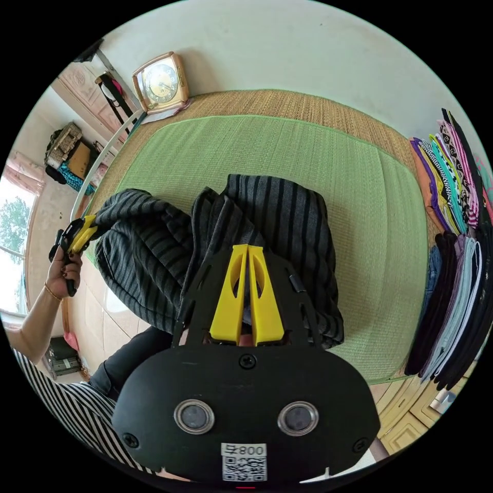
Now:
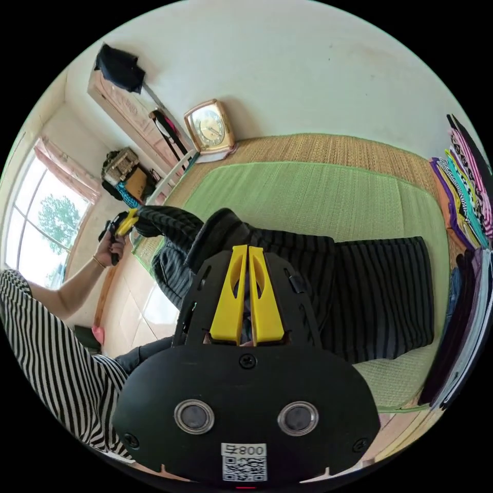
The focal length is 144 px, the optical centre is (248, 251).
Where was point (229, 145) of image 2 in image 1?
[182, 100]
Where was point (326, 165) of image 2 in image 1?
[299, 122]
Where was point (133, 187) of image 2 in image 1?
[76, 165]
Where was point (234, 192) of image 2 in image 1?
[185, 151]
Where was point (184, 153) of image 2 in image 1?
[129, 115]
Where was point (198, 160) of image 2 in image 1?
[145, 121]
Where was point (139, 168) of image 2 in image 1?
[82, 143]
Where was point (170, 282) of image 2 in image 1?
[117, 276]
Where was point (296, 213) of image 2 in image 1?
[263, 172]
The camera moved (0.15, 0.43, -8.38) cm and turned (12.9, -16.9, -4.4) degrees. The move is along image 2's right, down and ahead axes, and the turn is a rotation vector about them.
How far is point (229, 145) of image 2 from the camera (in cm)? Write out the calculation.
In image 1: (182, 100)
Lens distortion: too large to triangulate
Depth by eye ≈ 68.9 cm
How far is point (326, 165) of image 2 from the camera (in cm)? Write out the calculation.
In image 1: (299, 122)
Lens distortion: too large to triangulate
Depth by eye ≈ 41.4 cm
